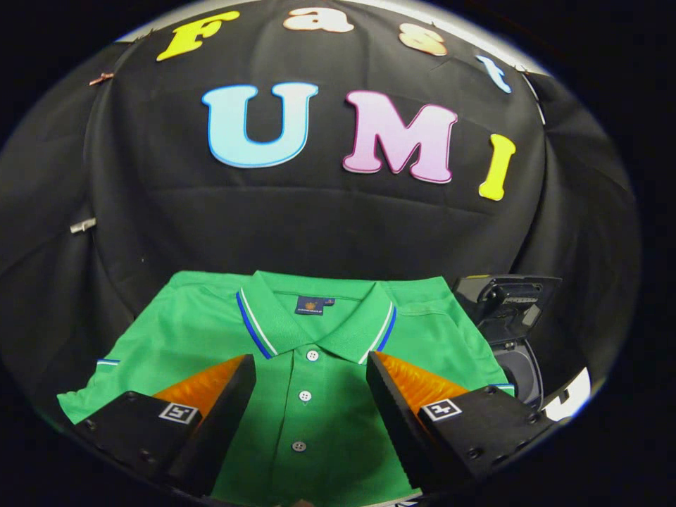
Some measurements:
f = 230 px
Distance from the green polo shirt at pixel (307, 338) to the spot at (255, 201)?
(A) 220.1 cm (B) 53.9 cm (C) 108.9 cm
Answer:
B
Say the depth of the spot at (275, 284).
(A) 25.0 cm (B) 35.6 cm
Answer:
A
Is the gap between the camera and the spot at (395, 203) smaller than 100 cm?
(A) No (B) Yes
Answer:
B
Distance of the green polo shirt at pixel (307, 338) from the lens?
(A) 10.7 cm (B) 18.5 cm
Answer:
B
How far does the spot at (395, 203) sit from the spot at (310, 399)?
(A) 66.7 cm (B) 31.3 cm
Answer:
A
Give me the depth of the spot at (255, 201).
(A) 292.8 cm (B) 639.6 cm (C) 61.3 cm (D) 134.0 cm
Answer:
C
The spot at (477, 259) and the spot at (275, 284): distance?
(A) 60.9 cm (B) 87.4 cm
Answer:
B
